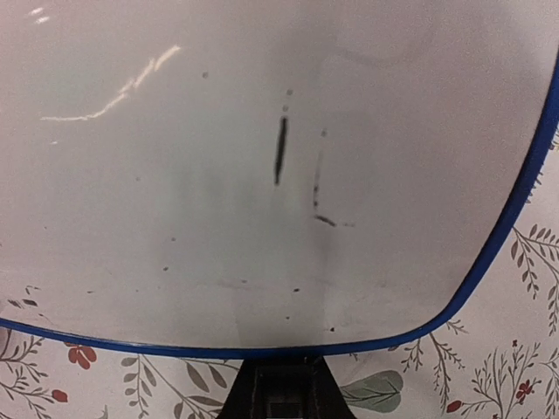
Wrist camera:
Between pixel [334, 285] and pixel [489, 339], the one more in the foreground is pixel [334, 285].
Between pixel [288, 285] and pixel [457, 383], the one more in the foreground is pixel [288, 285].
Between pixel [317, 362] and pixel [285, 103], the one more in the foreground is pixel [285, 103].
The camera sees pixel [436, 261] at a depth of 62 millimeters.
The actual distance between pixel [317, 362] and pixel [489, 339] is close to 91 millimeters.
